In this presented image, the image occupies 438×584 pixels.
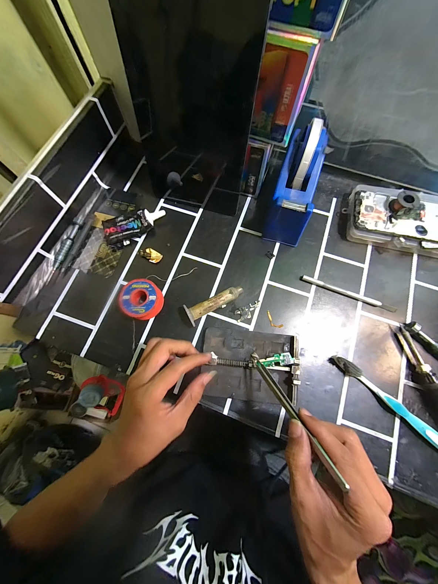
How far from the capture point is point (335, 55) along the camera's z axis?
0.846 feet

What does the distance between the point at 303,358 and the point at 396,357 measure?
12.8 centimetres

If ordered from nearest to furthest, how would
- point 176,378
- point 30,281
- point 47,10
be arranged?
point 176,378, point 30,281, point 47,10

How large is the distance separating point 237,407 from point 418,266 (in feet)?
1.16

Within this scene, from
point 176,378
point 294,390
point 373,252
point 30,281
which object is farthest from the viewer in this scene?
point 373,252

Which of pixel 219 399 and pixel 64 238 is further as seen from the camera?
pixel 64 238

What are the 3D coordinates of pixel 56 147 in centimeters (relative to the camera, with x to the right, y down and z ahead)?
(-22.0, -19.5, 28.7)

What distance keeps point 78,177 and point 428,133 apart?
0.50 m

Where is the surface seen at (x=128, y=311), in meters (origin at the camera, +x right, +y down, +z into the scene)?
(-0.122, 0.027, 0.286)

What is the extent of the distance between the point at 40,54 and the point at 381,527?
3.518ft

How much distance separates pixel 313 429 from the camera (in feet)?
0.62

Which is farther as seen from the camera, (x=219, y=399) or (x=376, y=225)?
(x=376, y=225)

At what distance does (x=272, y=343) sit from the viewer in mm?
295

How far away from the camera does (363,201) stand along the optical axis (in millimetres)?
337

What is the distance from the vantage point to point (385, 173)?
359 mm

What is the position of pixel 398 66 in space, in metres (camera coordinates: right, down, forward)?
(0.208, -0.263, 0.248)

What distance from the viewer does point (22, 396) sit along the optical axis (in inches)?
33.24

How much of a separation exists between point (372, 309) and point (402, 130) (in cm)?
25.1

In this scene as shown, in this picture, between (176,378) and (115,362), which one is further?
(115,362)

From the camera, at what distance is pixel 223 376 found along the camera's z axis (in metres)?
0.28

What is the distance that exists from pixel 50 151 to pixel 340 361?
0.47 meters

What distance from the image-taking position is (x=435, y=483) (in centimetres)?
25.8

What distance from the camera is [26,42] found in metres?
0.53
